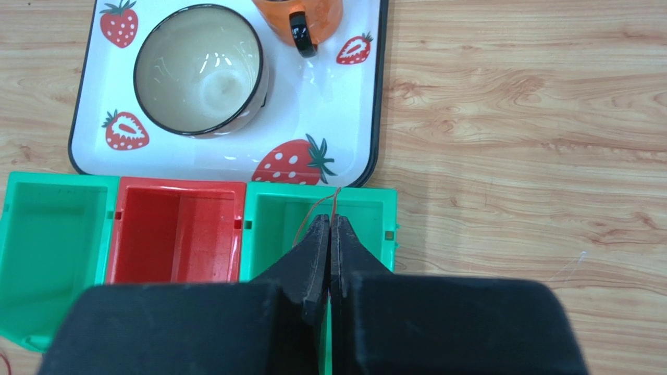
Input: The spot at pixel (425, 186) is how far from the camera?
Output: around 12.9 in
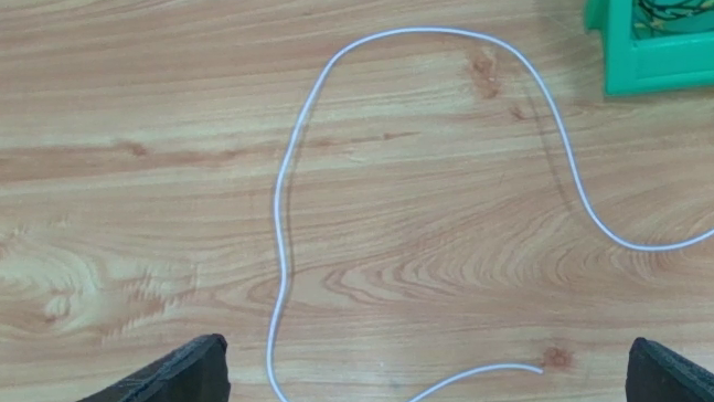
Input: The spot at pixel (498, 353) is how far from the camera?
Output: around 14.9 in
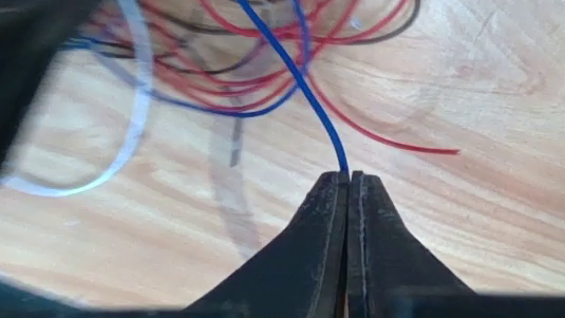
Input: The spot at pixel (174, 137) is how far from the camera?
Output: around 10.6 in
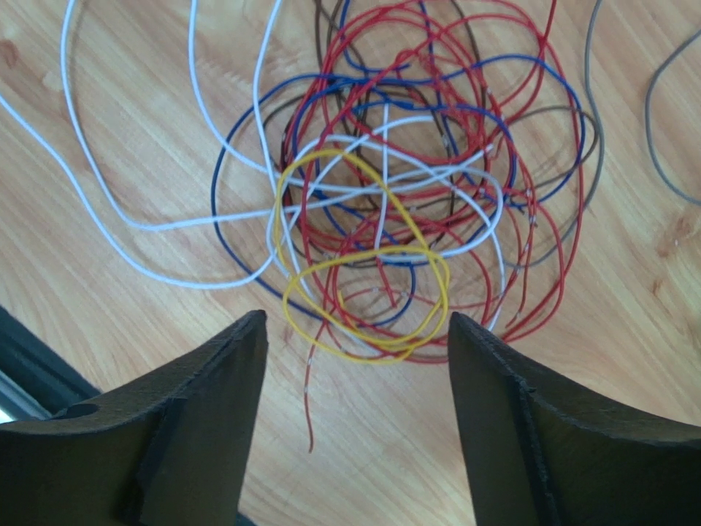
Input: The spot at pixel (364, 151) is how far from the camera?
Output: around 9.1 in
